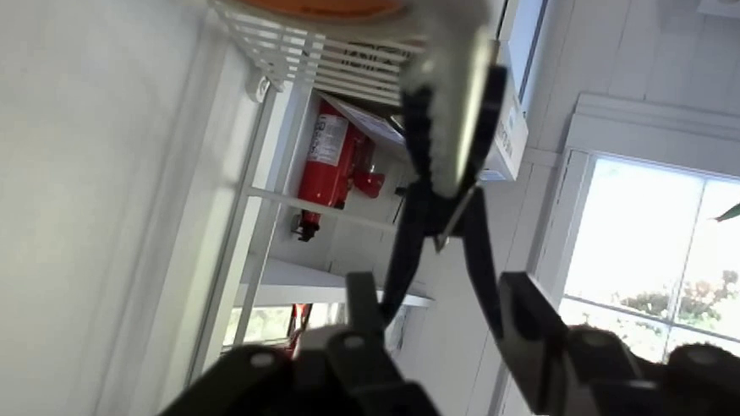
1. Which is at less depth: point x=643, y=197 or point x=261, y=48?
Point x=261, y=48.
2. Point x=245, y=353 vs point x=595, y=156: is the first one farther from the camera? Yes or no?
No.
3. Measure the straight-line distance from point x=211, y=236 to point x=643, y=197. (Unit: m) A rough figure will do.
Approximately 1.29 metres.
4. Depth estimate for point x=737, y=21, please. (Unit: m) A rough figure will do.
Approximately 1.39 metres.
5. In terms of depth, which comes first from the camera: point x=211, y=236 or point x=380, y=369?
Point x=380, y=369.
